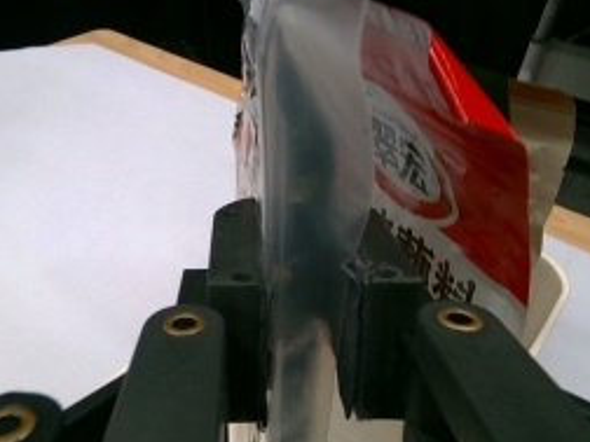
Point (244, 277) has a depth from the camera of 8.2 cm.
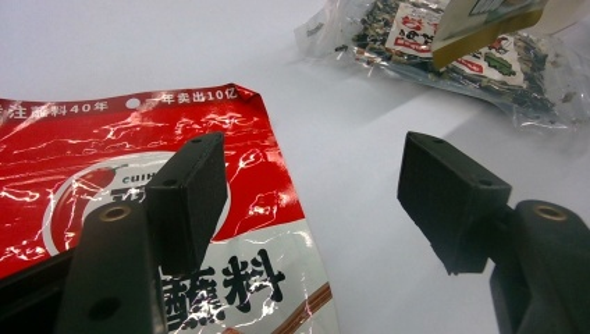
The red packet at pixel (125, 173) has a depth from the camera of 15.9 cm.
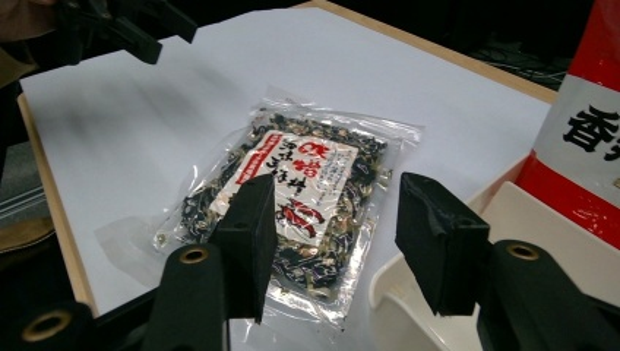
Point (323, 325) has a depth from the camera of 20.6 cm.
